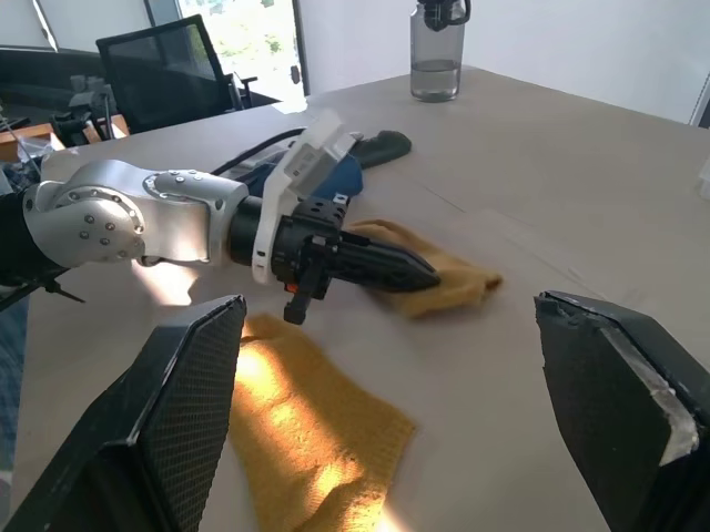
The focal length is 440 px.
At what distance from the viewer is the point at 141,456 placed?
57 mm

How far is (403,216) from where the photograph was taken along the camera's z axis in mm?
434

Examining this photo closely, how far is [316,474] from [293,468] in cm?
1.4

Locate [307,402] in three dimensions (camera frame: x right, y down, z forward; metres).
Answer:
(-0.024, 0.083, 0.266)

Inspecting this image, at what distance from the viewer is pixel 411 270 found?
1.014ft

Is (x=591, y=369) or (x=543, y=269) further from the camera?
(x=543, y=269)

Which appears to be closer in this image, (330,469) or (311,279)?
(330,469)

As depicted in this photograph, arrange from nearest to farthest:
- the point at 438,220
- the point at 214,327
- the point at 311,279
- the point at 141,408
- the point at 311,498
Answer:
the point at 141,408 → the point at 214,327 → the point at 311,498 → the point at 311,279 → the point at 438,220

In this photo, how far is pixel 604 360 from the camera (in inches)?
2.83

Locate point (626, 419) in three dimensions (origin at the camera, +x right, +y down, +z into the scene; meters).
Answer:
(0.043, 0.024, 0.067)

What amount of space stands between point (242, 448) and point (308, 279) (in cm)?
11.0

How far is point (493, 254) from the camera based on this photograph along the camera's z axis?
37.4 cm

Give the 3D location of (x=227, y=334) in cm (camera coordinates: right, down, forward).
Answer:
(-2.5, 1.4, 9.2)

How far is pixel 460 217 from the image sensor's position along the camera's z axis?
1.393 feet

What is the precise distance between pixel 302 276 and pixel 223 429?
0.212 m

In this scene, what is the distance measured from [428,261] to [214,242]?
0.550 feet

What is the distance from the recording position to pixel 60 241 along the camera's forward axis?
0.930 ft

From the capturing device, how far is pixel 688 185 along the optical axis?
0.445 m

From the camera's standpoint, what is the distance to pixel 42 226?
0.912 ft

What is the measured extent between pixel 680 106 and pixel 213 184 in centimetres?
79.1

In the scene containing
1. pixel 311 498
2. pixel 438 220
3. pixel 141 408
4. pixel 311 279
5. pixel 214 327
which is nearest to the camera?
pixel 141 408

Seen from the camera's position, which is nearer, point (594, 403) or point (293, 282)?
point (594, 403)
